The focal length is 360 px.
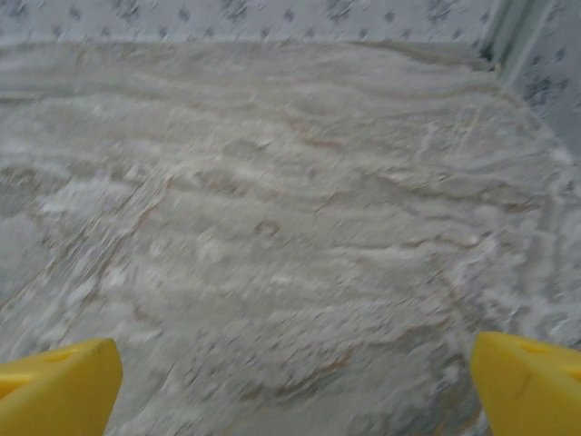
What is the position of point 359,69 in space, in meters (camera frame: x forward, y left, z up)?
(0.349, -0.066, 0.147)

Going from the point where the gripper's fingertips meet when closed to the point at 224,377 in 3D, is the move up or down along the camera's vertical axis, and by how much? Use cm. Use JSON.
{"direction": "down", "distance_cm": 3.5}

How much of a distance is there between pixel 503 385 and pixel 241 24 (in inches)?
16.67

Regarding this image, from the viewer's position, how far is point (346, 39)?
1.383ft

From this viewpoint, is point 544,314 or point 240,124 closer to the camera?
point 544,314

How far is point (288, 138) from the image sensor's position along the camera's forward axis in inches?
10.66

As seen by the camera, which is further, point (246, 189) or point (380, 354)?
point (246, 189)

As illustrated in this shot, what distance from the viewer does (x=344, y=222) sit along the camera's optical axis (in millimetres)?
218

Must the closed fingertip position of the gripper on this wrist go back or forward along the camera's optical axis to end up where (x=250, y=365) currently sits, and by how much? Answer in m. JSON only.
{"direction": "forward", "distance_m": 0.067}

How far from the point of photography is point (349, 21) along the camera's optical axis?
15.98 inches

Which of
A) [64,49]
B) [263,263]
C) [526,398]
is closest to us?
[526,398]

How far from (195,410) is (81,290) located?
88 millimetres

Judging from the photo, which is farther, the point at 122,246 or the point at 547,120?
the point at 547,120

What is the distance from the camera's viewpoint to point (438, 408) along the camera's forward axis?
5.92 inches

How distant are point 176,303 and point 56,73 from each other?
28.1 centimetres

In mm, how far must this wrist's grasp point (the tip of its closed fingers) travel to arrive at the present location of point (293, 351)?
76

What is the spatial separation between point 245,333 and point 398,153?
0.566ft

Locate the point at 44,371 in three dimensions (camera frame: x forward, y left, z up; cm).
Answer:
(7.3, 5.2, -3.2)

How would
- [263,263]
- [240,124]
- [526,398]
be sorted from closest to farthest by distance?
[526,398]
[263,263]
[240,124]

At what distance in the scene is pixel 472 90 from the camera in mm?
328

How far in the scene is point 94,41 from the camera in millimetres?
374

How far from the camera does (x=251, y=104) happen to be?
11.84 inches

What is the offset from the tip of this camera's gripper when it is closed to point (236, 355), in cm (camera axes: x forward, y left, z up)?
(6.9, 2.6, -2.8)

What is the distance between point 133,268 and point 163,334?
44 mm

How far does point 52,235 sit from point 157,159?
3.25 inches

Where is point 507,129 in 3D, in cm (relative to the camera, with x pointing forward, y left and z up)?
(28.9, -17.8, 7.3)

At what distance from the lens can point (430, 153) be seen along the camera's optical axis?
10.40 inches
